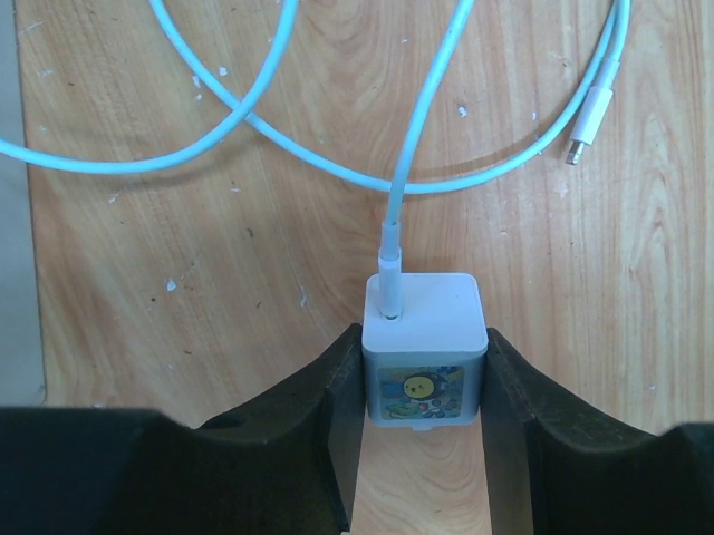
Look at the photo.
### How wide is the adapter at pixel (425, 346) from the gripper's point of view?
1.2in

### Can u tell how long the adapter at pixel (425, 346) is
1.7in

